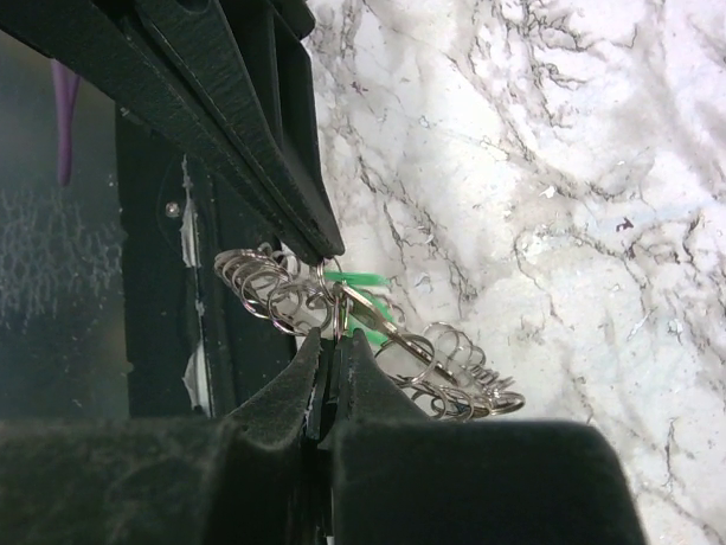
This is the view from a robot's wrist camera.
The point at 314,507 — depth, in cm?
approx. 6.7 cm
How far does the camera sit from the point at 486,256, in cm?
approx. 28.2 cm
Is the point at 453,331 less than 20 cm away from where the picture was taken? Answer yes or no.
no
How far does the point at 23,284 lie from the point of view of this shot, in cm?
approx. 37.3 cm
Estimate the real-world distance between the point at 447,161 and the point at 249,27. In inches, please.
approx. 7.2 in
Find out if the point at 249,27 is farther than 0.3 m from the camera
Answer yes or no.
no
